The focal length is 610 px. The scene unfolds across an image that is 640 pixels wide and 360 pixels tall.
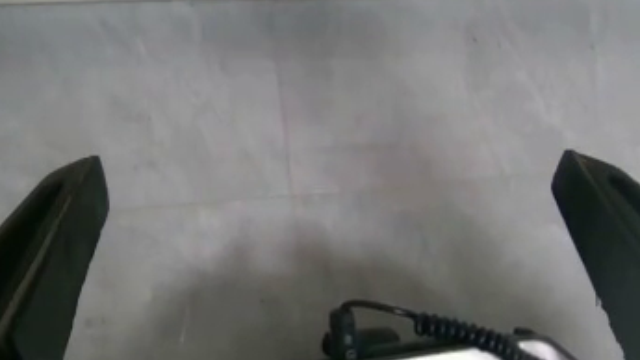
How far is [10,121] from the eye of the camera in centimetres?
74.0

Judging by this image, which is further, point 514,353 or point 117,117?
point 117,117

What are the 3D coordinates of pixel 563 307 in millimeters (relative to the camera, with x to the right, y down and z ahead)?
(349, 183, 889)

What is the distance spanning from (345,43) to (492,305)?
1.368 feet

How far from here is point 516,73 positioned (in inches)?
36.55

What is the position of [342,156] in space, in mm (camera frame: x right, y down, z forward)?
(29, -32, 836)

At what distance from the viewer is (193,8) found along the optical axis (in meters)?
0.815

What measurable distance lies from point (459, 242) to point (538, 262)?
0.127 m

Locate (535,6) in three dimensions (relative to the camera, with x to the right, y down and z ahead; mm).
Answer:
(330, -267, 964)

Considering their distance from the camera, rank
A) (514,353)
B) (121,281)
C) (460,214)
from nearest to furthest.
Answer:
(514,353), (121,281), (460,214)

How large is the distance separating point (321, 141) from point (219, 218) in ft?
0.566

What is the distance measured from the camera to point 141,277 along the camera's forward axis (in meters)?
0.751

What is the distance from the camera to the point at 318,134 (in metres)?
0.833

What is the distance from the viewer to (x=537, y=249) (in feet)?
2.909

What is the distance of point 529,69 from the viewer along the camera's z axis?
3.082 feet

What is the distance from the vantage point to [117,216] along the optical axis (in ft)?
2.477

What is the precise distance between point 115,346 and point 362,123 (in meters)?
0.435

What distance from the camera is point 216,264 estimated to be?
0.775 metres

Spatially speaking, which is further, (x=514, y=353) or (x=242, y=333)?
(x=242, y=333)

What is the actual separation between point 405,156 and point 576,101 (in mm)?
304

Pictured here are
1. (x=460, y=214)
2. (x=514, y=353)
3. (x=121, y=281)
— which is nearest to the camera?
(x=514, y=353)

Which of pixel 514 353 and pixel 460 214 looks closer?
pixel 514 353

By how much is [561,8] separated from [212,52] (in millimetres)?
553
